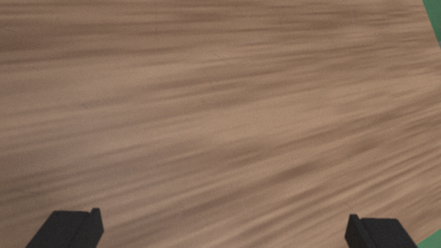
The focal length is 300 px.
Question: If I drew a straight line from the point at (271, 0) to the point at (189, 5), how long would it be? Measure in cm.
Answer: 5.2 cm.

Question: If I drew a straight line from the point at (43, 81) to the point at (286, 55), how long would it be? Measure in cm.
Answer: 11.9 cm.

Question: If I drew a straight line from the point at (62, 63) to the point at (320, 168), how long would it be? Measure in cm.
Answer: 13.1 cm.

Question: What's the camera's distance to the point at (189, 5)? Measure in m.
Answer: 0.148 m.

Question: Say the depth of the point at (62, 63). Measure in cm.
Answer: 11.7 cm.

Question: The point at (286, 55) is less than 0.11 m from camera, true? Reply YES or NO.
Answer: NO.

